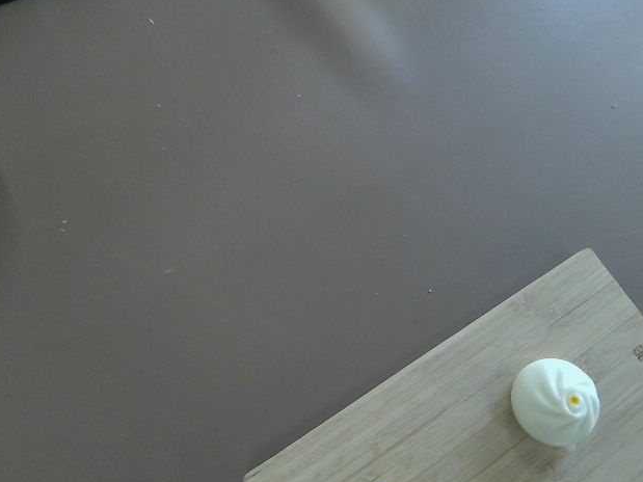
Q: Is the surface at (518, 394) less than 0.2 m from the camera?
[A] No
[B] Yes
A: A
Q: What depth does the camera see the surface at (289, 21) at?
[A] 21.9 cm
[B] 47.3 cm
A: B
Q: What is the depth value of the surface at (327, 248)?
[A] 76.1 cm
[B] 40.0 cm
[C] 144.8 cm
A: B
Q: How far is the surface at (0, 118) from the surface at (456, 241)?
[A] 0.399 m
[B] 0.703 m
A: A
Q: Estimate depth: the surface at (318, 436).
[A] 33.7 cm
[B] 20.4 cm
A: A
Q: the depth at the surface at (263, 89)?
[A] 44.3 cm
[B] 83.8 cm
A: A
